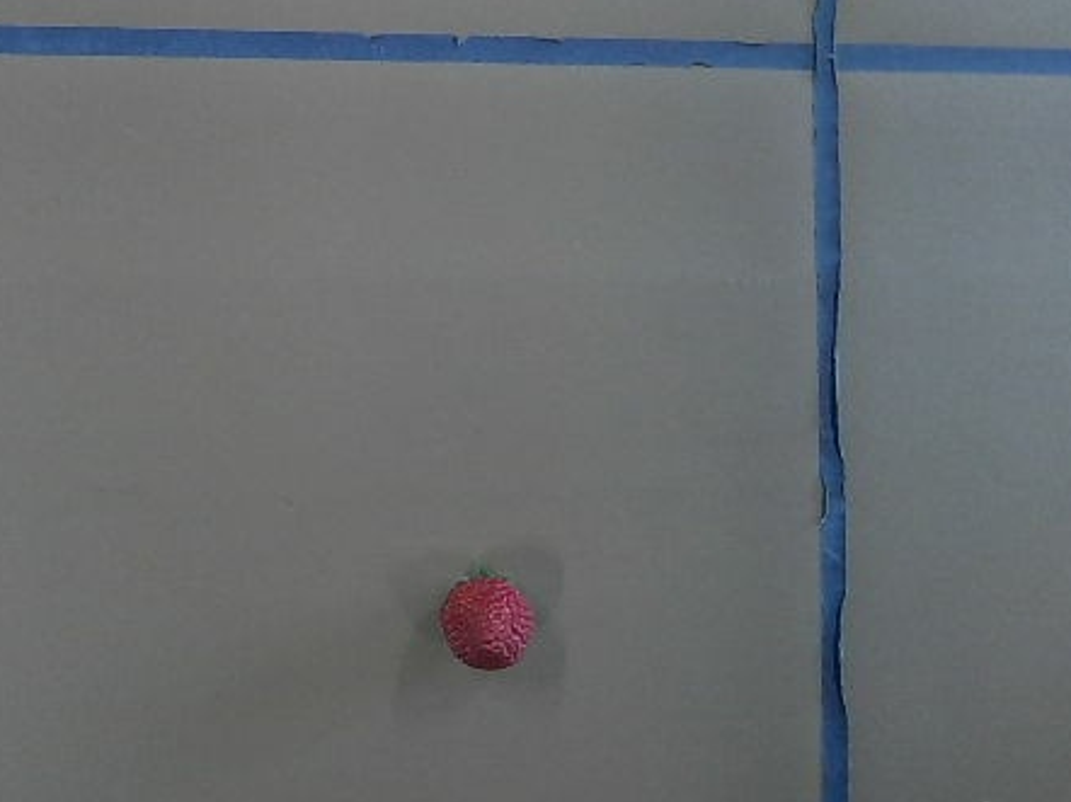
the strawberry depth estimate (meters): 0.36
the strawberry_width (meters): 0.03
